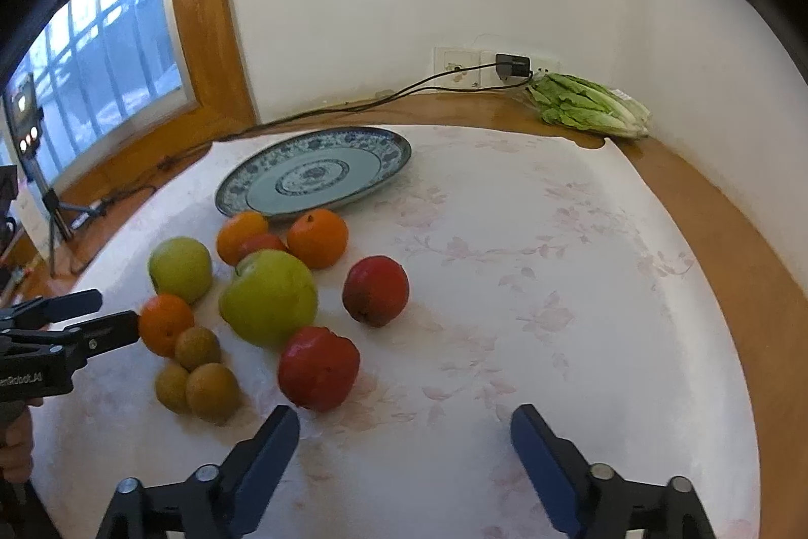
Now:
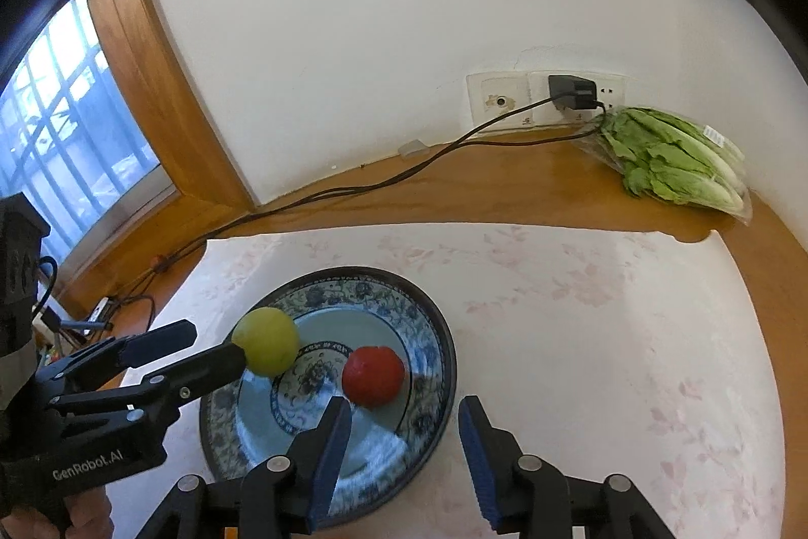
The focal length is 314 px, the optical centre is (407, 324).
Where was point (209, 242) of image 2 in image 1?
[214, 144]
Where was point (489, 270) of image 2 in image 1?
[432, 136]
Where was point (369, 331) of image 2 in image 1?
[353, 151]
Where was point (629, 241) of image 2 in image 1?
[532, 134]
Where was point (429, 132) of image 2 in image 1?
[400, 84]
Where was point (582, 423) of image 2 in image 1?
[491, 182]
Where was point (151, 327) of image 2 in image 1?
[158, 192]
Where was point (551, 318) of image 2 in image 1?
[471, 150]
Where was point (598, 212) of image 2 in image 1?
[514, 125]
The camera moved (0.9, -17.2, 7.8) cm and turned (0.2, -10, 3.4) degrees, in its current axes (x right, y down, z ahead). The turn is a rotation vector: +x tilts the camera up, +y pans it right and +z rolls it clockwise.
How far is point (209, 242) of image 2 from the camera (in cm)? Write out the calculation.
In image 1: (214, 144)
Lens distortion: too large to triangulate
Depth by eye ≈ 36.4 cm
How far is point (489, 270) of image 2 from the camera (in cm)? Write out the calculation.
In image 1: (432, 136)
Lens distortion: too large to triangulate
Depth by eye ≈ 21.7 cm
